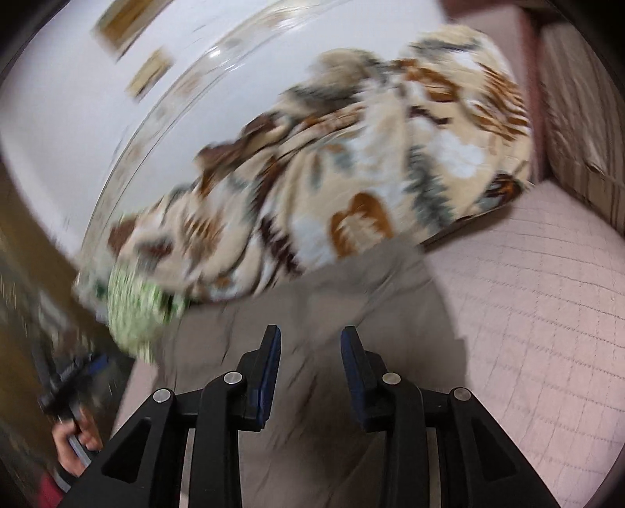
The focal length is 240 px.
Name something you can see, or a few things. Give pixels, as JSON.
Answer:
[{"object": "striped cushion", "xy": [578, 110]}]

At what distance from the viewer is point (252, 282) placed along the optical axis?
0.44 meters

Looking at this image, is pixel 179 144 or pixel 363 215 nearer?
pixel 363 215

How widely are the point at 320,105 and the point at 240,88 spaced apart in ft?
0.87

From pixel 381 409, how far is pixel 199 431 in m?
0.06

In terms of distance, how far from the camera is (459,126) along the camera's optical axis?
0.930ft

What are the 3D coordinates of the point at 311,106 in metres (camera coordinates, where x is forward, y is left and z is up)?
(0.399, -0.007, 0.324)

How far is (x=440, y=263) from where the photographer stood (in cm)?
33.1

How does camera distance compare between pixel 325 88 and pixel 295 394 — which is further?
pixel 325 88

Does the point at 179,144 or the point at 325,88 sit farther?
the point at 179,144

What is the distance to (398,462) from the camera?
0.131ft

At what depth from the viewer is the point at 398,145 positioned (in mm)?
296

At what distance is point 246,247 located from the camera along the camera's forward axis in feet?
1.42

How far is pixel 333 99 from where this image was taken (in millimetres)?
390

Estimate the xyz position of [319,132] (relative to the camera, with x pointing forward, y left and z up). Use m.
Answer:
(0.387, -0.021, 0.251)

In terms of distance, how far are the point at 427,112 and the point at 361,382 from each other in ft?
1.32

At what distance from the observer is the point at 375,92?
36.0 cm

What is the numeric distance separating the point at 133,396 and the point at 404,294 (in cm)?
88.1
